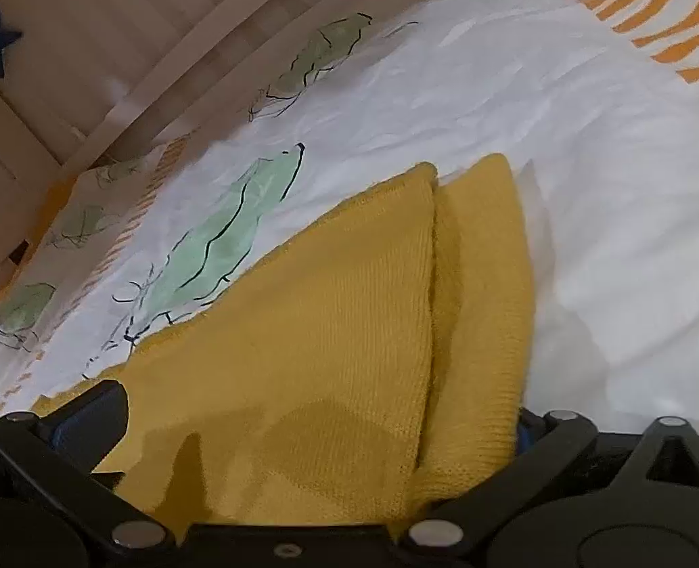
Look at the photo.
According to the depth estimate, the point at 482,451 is 3.6 inches from the camera.
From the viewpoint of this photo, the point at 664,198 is 4.8 inches away.
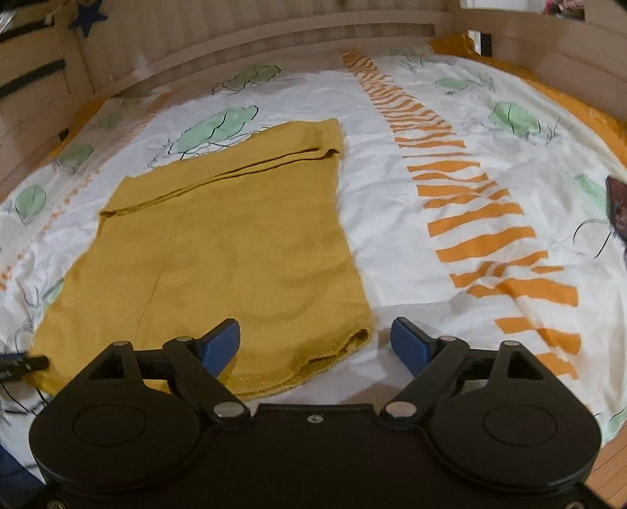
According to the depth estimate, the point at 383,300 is 7.7 inches from the camera.
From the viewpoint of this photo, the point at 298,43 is 42.0 inches away.
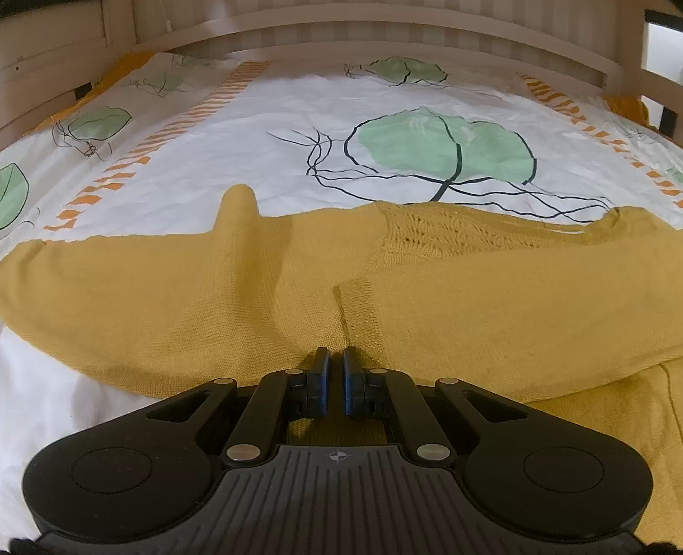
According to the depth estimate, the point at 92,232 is 9.1 inches from the camera.
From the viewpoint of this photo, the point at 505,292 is 6.2 inches away.
